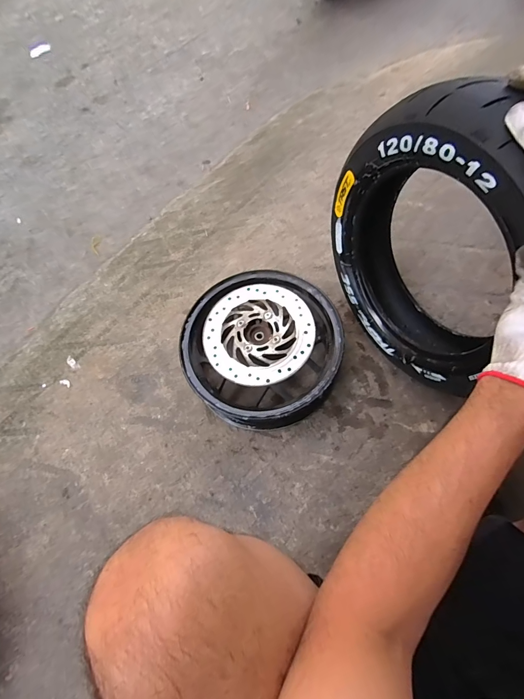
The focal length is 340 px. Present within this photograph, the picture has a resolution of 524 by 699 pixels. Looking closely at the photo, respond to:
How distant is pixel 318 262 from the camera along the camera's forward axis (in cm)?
88.2

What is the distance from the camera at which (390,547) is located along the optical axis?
243 mm

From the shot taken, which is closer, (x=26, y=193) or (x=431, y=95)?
(x=431, y=95)

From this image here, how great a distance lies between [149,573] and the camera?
8.36 inches

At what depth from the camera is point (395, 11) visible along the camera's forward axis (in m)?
1.672

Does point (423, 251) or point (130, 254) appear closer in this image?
point (423, 251)

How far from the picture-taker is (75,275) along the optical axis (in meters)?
1.083

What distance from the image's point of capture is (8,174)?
1.248 m

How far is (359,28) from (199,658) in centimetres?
228.5

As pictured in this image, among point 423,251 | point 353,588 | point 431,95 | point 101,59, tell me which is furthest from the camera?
point 101,59

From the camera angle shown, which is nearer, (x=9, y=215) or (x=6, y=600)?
(x=6, y=600)

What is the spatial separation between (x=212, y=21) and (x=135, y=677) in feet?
7.525

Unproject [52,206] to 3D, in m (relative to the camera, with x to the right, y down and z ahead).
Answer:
(-0.743, -0.506, 1.189)

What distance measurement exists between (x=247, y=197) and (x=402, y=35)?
1344mm

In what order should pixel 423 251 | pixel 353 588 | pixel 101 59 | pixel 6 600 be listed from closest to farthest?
pixel 353 588 < pixel 6 600 < pixel 423 251 < pixel 101 59

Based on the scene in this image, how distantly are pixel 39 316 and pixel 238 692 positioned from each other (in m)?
1.109

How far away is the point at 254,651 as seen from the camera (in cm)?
20.9

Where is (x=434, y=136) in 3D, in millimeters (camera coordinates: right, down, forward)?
(204, -251, 396)

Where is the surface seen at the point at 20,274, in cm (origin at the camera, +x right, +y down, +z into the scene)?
(-78.7, -24.5, 109.3)

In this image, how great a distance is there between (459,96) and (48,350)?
103.7 centimetres

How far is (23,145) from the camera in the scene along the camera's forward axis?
1311mm

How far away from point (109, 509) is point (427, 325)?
75.5 centimetres

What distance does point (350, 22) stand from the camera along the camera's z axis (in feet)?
5.363
